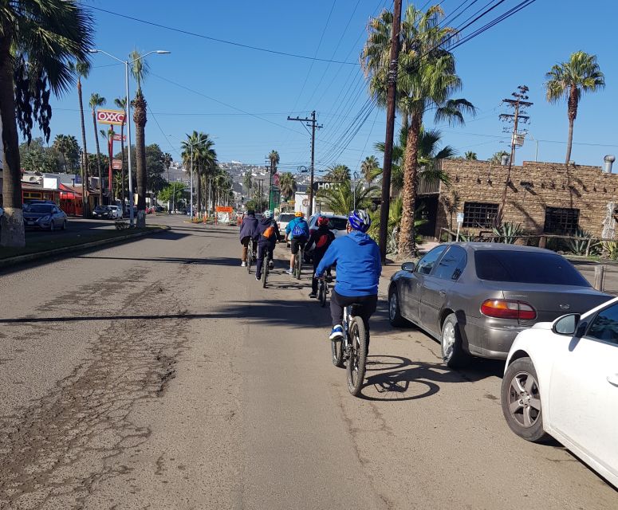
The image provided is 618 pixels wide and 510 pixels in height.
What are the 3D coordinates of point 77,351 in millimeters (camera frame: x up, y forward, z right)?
(-1160, 6891, -2792)

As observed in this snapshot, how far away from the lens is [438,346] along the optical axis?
27.0 feet

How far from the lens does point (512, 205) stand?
32.9 m

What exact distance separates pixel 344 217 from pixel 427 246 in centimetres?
1125

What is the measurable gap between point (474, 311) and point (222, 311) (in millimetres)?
4950

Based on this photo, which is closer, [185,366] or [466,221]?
[185,366]

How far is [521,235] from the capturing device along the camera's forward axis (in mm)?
27797

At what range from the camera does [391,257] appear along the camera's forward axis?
24.4 metres

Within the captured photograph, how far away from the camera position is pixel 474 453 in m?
4.45

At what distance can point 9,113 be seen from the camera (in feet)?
55.1

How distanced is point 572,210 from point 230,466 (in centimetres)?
3346

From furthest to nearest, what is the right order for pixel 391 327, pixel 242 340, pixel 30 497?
pixel 391 327 → pixel 242 340 → pixel 30 497

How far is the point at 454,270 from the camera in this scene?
734 cm

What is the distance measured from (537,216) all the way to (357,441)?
31.6 m

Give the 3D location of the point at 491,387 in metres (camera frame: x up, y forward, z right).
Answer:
(-1.47, 6.30, 2.02)

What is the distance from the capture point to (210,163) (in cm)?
7675

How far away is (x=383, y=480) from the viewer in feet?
12.9

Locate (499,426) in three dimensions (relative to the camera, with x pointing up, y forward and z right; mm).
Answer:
(-1533, 5090, 1700)

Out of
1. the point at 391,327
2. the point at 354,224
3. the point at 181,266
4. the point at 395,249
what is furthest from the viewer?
the point at 395,249

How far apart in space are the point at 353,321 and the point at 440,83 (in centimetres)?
1773

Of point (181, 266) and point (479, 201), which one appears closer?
point (181, 266)

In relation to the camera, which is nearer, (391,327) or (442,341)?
(442,341)

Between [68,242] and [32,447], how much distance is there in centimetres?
1775
